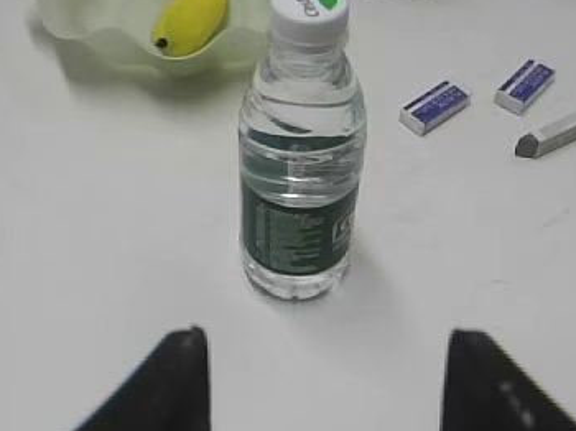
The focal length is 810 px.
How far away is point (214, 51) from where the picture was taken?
493 millimetres

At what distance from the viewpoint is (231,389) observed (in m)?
0.392

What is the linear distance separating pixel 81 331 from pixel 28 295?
0.122 feet

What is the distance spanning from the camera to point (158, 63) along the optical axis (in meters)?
0.497

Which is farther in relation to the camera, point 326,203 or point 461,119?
point 461,119

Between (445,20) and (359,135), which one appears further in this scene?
(445,20)

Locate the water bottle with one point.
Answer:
(301, 143)

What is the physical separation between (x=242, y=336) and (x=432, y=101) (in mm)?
203

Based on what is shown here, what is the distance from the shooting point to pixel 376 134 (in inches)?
19.94

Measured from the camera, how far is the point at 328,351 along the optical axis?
40.6 centimetres

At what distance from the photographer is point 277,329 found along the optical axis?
41.4cm

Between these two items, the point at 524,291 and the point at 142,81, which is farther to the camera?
the point at 142,81

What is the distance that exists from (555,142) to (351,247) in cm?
15.3

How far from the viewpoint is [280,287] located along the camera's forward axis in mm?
413

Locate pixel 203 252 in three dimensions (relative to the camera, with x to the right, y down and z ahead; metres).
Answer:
(-0.046, 0.020, 0.443)

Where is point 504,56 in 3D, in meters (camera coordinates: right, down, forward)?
(0.152, -0.112, 0.561)

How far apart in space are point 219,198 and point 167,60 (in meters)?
0.089

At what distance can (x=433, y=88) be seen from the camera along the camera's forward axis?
1.710ft
